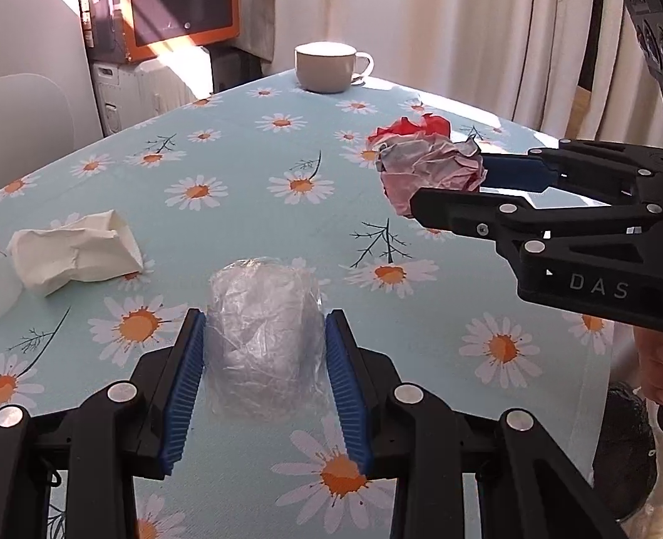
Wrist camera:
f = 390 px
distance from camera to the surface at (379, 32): 899 millimeters
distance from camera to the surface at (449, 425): 72 millimeters
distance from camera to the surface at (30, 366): 187 millimeters
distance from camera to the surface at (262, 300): 116 millimeters
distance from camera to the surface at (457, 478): 58 millimeters
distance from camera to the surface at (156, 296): 247 millimeters
